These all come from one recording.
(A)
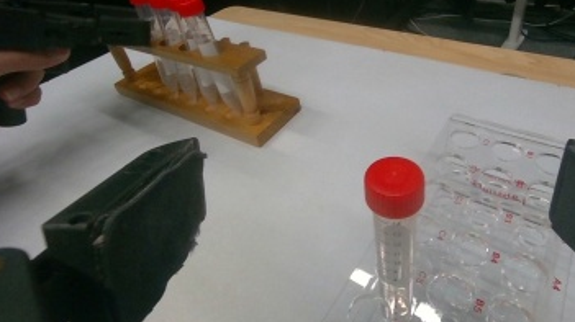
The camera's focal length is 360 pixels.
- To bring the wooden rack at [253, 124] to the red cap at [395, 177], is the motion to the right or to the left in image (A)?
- right
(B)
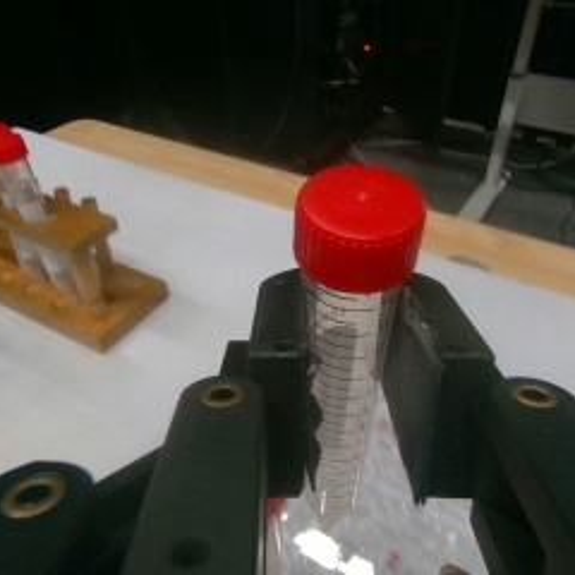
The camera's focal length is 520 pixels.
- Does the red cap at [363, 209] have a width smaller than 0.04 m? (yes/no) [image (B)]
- yes
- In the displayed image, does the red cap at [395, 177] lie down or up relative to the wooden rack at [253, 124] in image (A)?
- down
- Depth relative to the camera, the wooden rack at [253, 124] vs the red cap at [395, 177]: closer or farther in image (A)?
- farther
